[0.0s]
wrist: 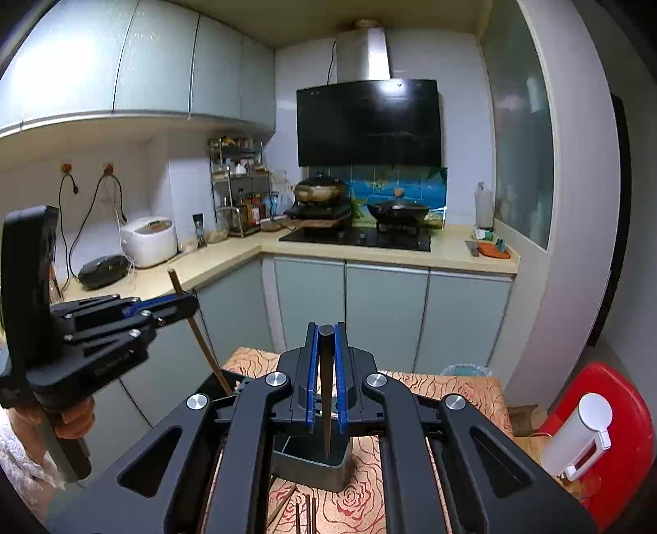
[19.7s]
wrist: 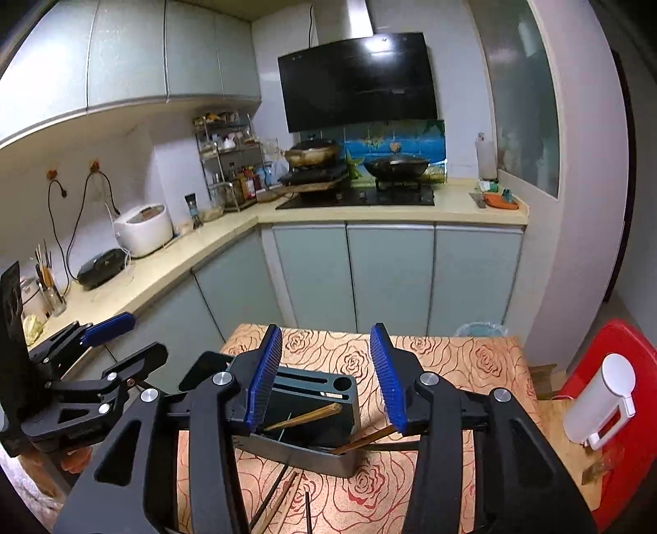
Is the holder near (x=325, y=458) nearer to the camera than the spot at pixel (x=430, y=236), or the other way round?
The holder near (x=325, y=458).
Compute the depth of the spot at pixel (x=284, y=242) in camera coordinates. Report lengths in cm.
About 118.3 cm.
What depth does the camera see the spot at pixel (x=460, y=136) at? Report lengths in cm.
About 111.2 cm.
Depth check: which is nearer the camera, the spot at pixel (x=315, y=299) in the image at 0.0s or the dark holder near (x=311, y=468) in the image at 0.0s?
The dark holder near (x=311, y=468) in the image at 0.0s.
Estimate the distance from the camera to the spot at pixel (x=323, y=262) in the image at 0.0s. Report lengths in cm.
About 113.2 cm.
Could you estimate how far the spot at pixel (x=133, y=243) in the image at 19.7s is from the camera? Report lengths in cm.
About 86.5 cm.
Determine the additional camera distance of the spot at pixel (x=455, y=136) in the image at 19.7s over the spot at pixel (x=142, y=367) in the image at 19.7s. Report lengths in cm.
About 100.0 cm.
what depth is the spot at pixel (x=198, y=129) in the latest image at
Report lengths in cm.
About 110.9 cm.
